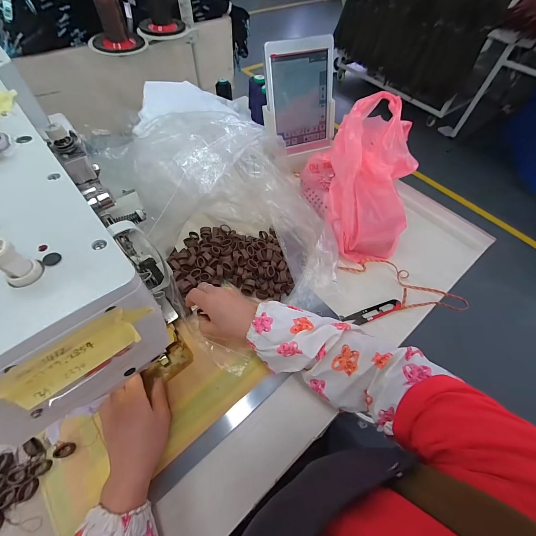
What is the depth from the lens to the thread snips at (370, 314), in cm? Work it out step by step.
Edges: (342, 321), (400, 301)
True size parallel to the image plane ≈ 10.3 cm
Size in pixels = sqrt((400 - 342)^2 + (321 - 301)^2) = 61 px
Focal length ≈ 270 px
Distance = focal length * true size / size in pixels = 270 * 10.3 / 61 = 45.6 cm
